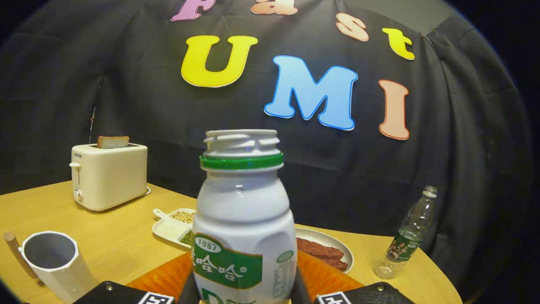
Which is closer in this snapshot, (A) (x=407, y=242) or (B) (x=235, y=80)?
(A) (x=407, y=242)

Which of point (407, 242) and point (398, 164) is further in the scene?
point (398, 164)

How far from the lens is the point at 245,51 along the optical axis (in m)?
0.766

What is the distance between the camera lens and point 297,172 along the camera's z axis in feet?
2.468

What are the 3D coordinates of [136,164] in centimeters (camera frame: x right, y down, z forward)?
(-40.5, 3.4, 50.1)

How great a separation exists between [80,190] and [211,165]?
52.0 centimetres

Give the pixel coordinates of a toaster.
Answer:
(108, 175)

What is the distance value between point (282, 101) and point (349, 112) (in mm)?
273

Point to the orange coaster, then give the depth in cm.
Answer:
[162,277], 7.9 cm

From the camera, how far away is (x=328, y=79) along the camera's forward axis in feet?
2.442

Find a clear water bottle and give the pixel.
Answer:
(409, 236)

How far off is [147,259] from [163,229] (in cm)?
11.1

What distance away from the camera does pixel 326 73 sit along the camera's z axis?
745 mm

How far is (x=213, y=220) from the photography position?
8.0 cm

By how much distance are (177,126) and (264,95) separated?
15.59 inches

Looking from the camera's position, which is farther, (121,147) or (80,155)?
(121,147)

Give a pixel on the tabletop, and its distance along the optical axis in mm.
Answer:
[111,242], 247 mm

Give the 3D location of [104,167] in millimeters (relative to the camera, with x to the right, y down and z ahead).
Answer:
(-411, 30, 364)

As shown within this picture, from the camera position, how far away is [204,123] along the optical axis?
77.4cm

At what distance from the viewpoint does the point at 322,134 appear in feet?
2.450

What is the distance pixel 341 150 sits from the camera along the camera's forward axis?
74.2cm

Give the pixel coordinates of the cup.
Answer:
(57,263)
